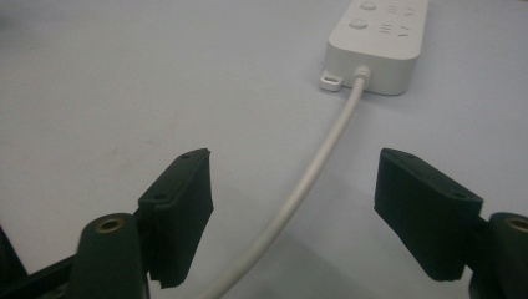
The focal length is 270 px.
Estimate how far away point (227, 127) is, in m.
0.186
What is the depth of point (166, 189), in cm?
7.3
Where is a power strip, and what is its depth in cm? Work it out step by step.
Position in the image: (376, 36)
Edge pixels: (329, 38), (419, 51)
Size in pixels = sqrt((419 - 329)^2 + (51 - 38)^2) = 91 px
Real size ≈ 6.2 cm
Depth = focal length * real size / size in pixels = 270 * 6.2 / 91 = 18.4 cm
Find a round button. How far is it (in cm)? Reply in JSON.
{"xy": [358, 23], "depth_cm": 20.9}
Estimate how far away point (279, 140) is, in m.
0.176
